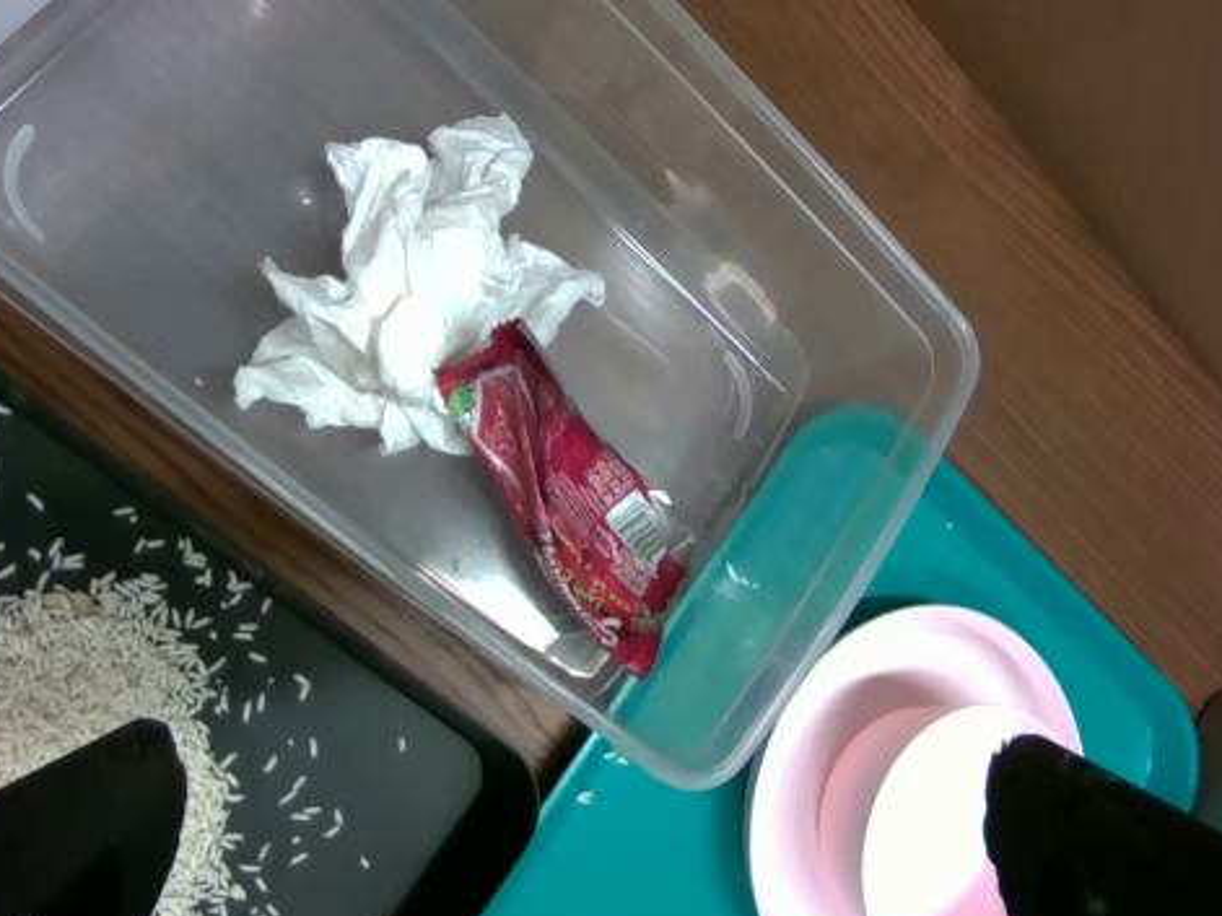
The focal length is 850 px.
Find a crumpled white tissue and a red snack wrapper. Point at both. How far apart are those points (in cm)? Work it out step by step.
Crumpled white tissue: pixel (406, 286), depth ≈ 27.3 cm
Red snack wrapper: pixel (574, 494), depth ≈ 30.9 cm
Offset across the image ≈ 8.7 cm
Depth offset = 30.9 - 27.3 = 3.6 cm
Distance = sqrt(offset across the image^2 + depth offset^2) = sqrt(8.7^2 + 3.6^2) = 9.4 cm
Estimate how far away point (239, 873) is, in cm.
29.1
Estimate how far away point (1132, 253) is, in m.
0.463
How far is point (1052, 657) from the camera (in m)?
0.430
